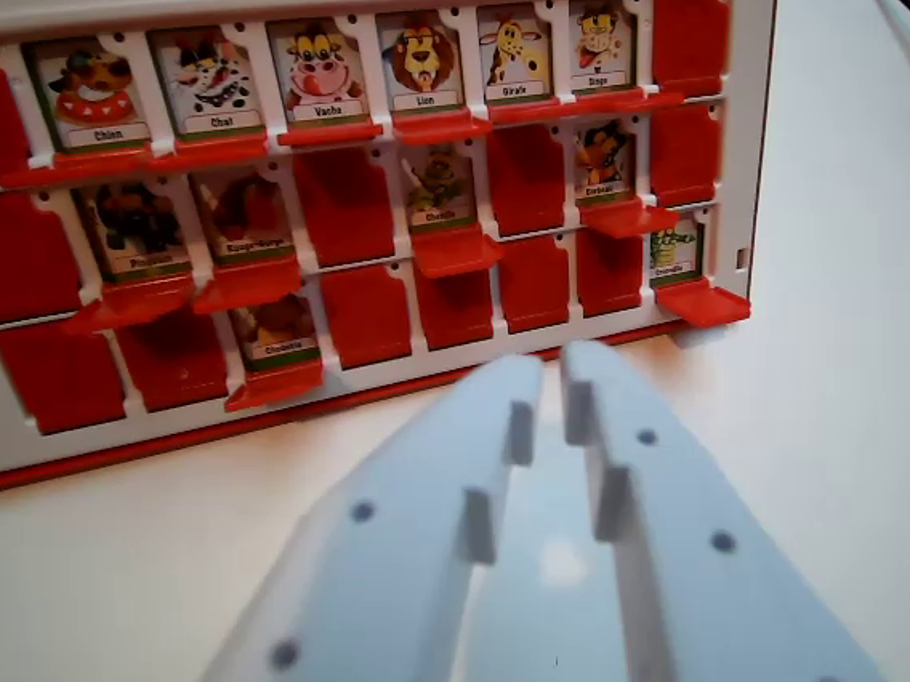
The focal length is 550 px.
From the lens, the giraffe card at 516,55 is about 19 cm away.
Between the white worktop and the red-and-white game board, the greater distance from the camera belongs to the white worktop.
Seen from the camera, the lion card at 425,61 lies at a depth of 18 cm.
